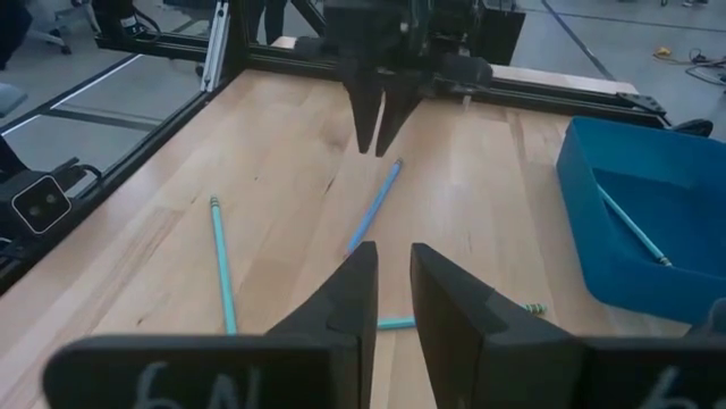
(1) Would you need to slide right to line up with the long light-blue pencil at x=636, y=231? Return a boolean.
Solution: true
(2) Along the approach axis only, how far from the fingertips to the long light-blue pencil at x=636, y=231? [centimeters] No need to be exact. Don't use digits.
Solution: twenty-seven centimetres
